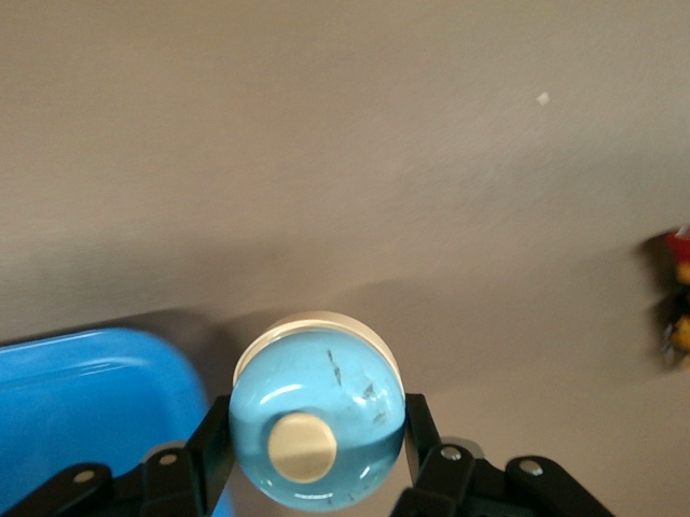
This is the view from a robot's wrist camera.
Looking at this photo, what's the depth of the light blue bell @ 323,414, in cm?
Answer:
Maybe 12.2 centimetres.
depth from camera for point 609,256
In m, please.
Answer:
Somewhere near 0.226 metres.
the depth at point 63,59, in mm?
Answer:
About 189 millimetres.
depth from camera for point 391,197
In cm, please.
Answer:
It's roughly 21.1 centimetres from the lens.
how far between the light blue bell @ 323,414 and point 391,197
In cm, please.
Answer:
My estimate is 12.1 centimetres.
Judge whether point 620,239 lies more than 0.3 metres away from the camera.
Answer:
No
